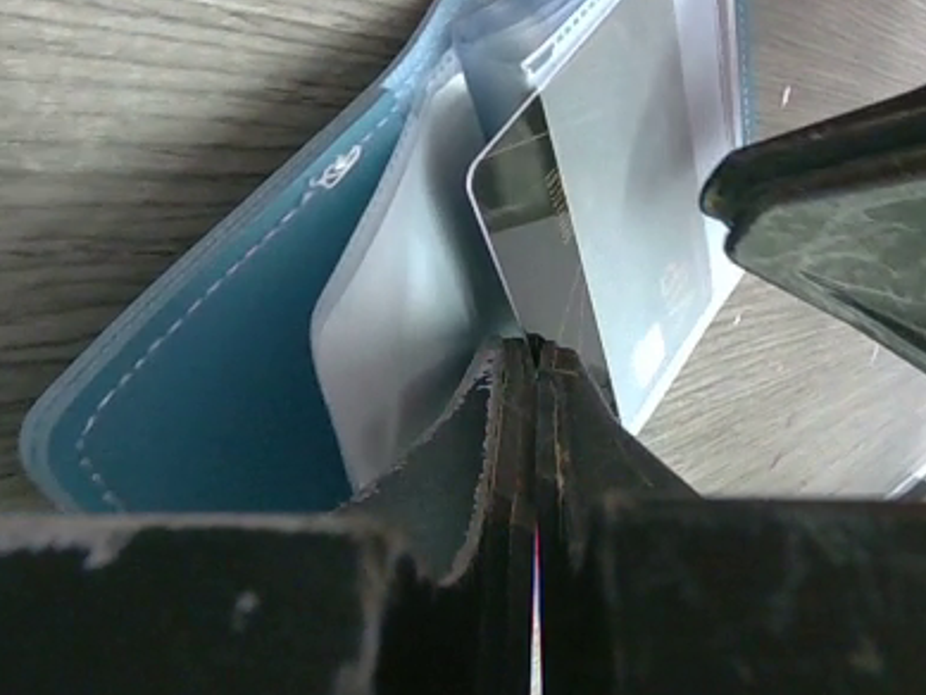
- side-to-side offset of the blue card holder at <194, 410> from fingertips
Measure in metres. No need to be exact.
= left: 0.04
